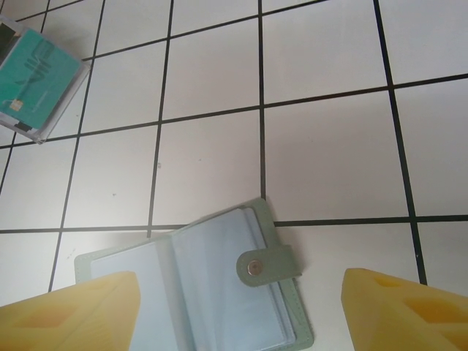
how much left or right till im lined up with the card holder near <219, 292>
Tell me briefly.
Should be 1.3 cm left.
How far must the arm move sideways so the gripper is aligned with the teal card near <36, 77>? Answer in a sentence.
My estimate is 21.1 cm left.
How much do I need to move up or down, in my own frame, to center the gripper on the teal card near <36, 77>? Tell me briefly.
Should be 3.3 cm up.
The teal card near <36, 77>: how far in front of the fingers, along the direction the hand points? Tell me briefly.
Looks like 24.9 cm.
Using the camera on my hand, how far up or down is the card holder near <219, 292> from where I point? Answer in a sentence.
The card holder near <219, 292> is 9.6 cm down.
